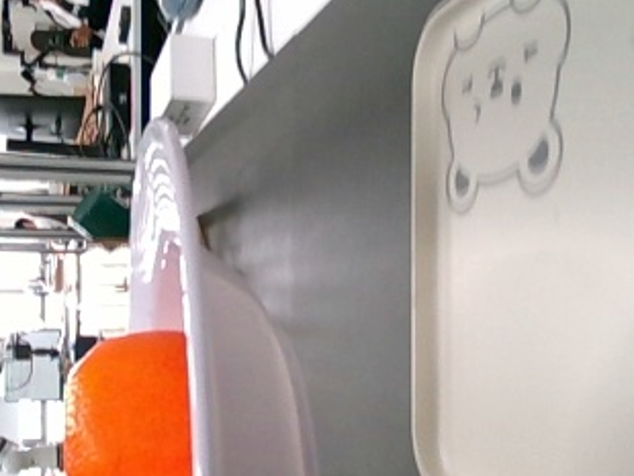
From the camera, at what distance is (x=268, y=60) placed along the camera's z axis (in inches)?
32.46

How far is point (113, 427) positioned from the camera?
0.208m

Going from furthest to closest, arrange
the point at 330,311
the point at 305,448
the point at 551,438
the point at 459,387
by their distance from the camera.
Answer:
the point at 330,311, the point at 459,387, the point at 551,438, the point at 305,448

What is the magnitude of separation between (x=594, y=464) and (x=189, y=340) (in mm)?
228

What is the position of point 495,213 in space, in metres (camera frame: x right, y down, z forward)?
(0.088, -0.011, 0.405)

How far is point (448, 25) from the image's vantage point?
460mm

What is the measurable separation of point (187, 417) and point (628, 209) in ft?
0.642

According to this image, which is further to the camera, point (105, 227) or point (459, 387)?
point (105, 227)

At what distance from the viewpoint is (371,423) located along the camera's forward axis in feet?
1.774

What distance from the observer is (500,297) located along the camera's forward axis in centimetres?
39.9

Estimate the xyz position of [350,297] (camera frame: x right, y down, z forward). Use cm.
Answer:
(2.4, 4.5, 58.8)

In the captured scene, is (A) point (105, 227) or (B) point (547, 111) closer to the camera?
(B) point (547, 111)

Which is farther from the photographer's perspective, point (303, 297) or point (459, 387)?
point (303, 297)

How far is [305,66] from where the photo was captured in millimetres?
707

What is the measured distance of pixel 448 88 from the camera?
45.8cm

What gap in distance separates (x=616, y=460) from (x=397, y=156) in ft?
0.855

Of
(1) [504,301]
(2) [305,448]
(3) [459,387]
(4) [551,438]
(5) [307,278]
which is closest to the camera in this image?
(2) [305,448]

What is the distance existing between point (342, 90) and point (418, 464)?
29.8 cm

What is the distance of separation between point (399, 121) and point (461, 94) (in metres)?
0.081

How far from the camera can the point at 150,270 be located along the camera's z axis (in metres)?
0.287

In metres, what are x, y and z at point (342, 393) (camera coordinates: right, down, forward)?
(0.019, 0.118, 0.593)

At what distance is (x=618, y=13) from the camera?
0.330 m

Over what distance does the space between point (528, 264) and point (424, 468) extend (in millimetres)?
147
